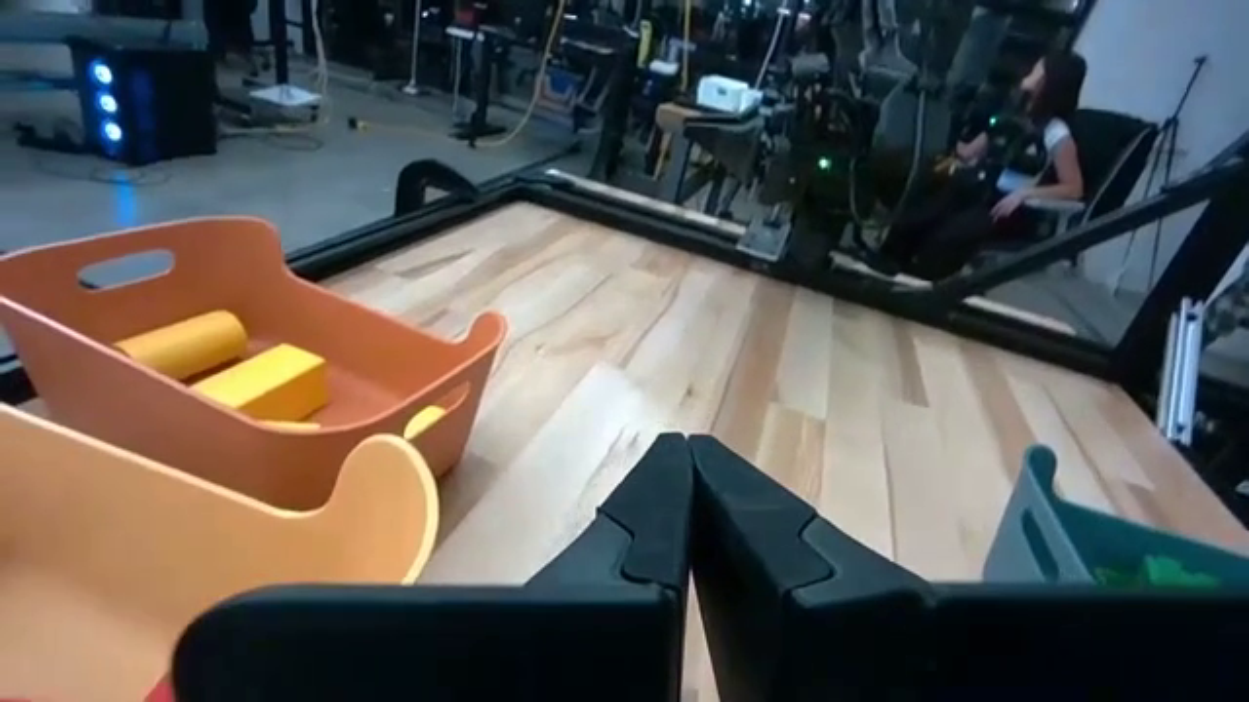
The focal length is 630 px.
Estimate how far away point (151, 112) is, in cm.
286.3
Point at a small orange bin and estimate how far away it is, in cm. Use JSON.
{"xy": [404, 371], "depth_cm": 36.9}
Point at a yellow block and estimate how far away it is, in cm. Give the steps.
Position in the image: (188, 348)
Endpoints: (176, 324), (192, 374)
Span in the image = √((192 - 176)² + (374 - 324)²) = 52 px
Physical span ≈ 2.9 cm
Distance = focal length × physical span / span in the image = 630 × 2.9 / 52 = 35.1 cm
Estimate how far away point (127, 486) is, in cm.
20.3
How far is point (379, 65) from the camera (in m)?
4.665
